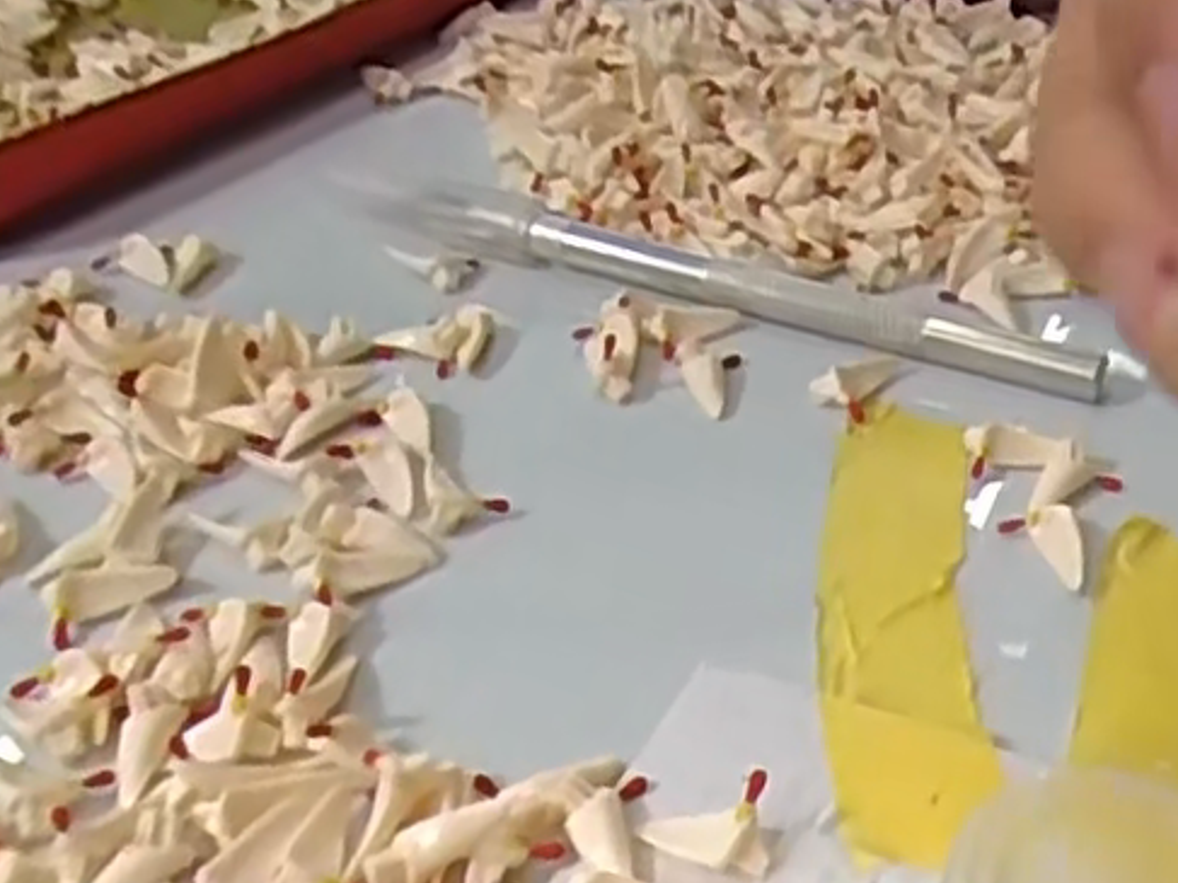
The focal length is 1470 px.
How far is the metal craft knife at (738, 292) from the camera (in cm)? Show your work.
Opposite edges: (351, 188), (1106, 372)
Physical span parallel to the image plane ~ 13.4 cm
Span in the image = sqrt((1106 - 351)**2 + (372 - 188)**2) = 777 px
Depth = focal length * physical span / span in the image = 1470 * 13.4 / 777 = 25.4 cm
